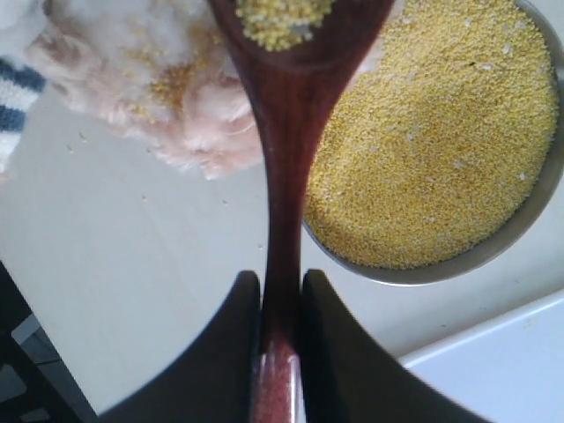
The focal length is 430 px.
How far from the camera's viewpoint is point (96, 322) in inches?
11.01

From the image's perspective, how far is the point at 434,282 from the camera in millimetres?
232

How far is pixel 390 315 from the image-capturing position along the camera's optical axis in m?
0.326

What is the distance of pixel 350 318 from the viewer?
3.68 inches

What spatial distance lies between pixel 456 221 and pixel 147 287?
19.2 cm

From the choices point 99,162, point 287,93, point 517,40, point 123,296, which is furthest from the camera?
point 123,296

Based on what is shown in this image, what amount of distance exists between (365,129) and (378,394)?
171 millimetres

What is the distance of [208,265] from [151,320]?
5.2 centimetres

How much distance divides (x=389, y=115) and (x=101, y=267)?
0.193 m

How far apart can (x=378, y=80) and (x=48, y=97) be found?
0.174 metres

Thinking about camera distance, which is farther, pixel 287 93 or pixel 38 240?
pixel 38 240

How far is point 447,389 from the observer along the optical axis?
1.173 ft

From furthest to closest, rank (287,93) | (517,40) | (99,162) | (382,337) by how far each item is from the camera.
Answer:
(382,337) → (99,162) → (517,40) → (287,93)

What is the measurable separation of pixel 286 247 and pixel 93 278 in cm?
20.9

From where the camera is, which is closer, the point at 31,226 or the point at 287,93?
the point at 287,93

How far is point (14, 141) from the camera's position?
23.7 cm

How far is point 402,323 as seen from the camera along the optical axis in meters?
0.330

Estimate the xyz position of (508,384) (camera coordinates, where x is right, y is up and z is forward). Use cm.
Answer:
(19.4, -16.3, 37.2)

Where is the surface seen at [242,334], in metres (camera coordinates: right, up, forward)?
(-0.007, -0.028, 0.085)

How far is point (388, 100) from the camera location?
0.727 ft

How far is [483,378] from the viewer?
1.192 feet

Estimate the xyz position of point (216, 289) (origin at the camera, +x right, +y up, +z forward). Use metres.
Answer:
(-0.042, -0.065, 0.290)

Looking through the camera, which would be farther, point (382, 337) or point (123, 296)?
point (382, 337)
